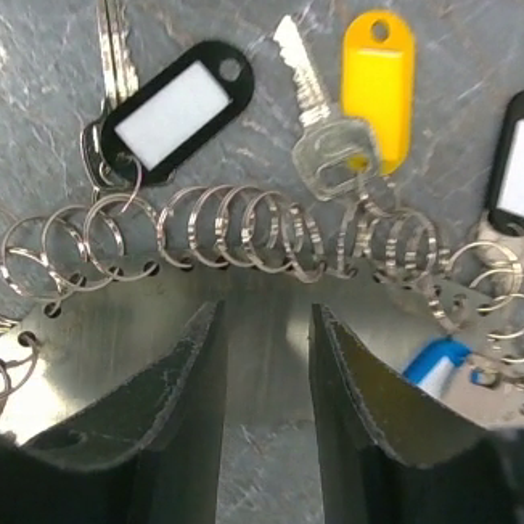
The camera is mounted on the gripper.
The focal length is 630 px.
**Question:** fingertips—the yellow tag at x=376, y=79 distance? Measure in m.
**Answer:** approximately 0.081 meters

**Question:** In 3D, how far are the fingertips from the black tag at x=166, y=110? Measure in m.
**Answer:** approximately 0.063 meters

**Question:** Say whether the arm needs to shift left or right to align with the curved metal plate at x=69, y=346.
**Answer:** left

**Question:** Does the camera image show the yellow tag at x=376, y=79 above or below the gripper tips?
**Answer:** above

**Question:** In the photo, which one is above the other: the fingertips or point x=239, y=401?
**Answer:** the fingertips

